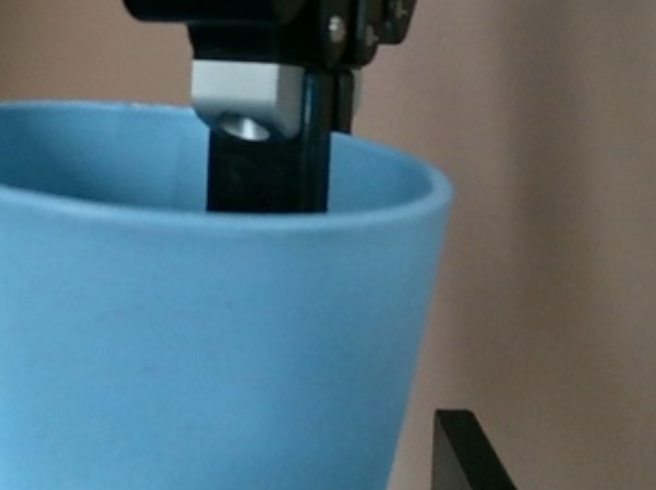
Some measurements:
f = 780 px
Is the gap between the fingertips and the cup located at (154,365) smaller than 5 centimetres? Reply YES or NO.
NO
